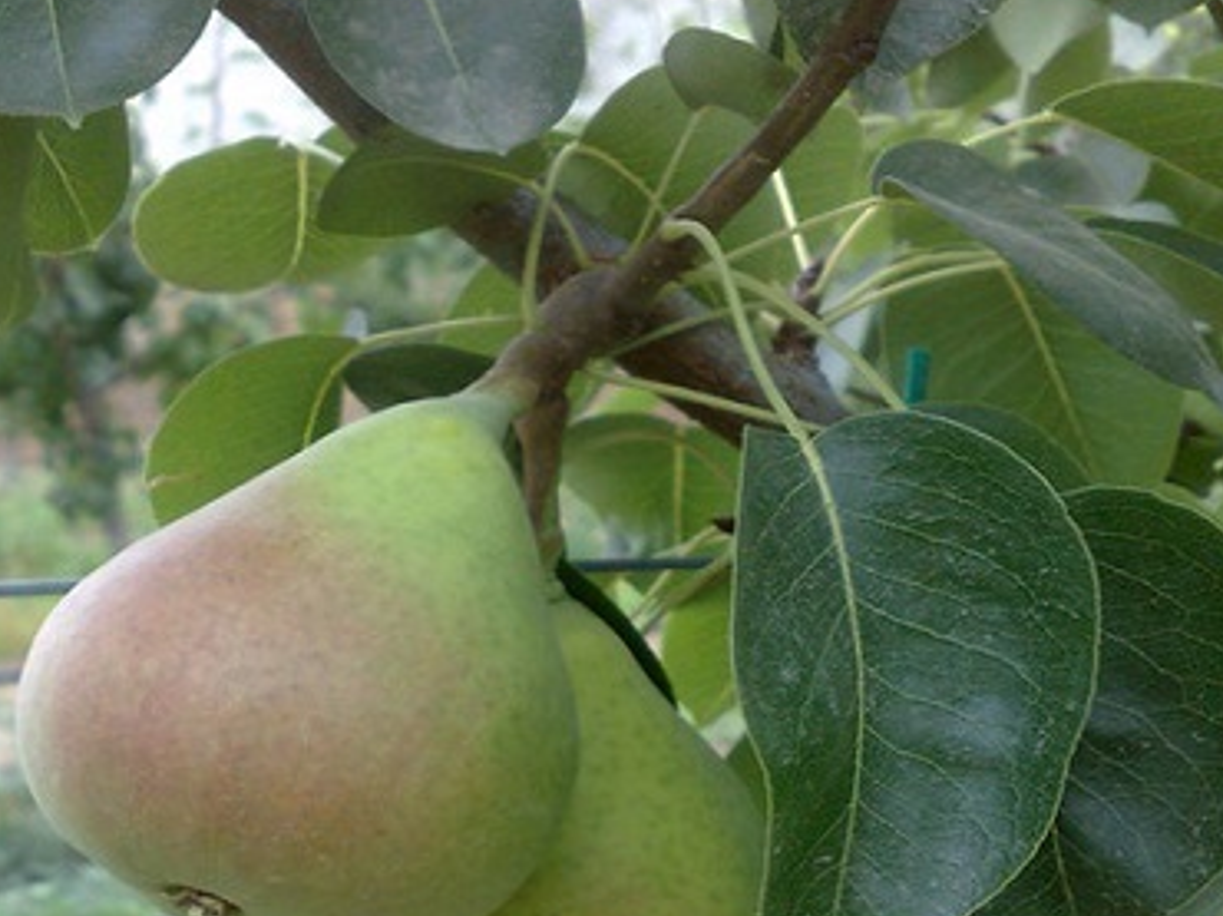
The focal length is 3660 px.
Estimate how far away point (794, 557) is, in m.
0.504
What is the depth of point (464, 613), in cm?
50.2
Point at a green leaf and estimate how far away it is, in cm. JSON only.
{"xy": [907, 672], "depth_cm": 49.1}
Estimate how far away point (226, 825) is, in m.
0.484
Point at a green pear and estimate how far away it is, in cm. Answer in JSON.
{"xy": [315, 696], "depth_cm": 48.7}
